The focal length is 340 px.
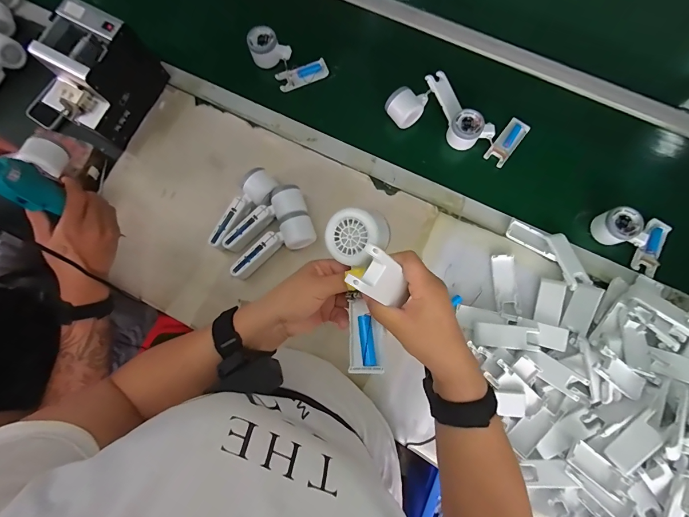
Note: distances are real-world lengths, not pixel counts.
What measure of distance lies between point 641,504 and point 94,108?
1.10 meters

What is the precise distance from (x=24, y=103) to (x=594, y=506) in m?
1.26

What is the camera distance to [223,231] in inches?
24.18

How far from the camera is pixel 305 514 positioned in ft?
0.73

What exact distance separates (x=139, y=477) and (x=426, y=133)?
674 millimetres

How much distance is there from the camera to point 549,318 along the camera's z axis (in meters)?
0.58

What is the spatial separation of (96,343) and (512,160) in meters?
0.77

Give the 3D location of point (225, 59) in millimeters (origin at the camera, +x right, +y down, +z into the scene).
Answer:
(-347, -578, 1002)

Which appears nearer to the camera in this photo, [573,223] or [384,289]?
[384,289]

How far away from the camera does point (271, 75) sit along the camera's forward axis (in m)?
0.71

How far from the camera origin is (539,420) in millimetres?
538

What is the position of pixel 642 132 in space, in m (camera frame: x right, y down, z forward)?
(0.615, -0.261, 0.712)

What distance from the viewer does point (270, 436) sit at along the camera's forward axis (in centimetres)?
25.3

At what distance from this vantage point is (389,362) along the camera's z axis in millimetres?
586

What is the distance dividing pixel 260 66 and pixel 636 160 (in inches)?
31.28

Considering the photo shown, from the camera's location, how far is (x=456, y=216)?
638mm

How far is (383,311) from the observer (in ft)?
1.07

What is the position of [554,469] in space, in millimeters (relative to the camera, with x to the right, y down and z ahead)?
(319, 321, 524)

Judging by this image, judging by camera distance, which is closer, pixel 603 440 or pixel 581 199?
pixel 603 440

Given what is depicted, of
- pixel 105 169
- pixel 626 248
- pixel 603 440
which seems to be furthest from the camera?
pixel 105 169

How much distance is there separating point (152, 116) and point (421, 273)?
655 mm

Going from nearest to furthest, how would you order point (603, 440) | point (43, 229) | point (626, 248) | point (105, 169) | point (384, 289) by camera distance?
point (384, 289)
point (43, 229)
point (603, 440)
point (626, 248)
point (105, 169)

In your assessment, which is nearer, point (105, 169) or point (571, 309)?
point (571, 309)
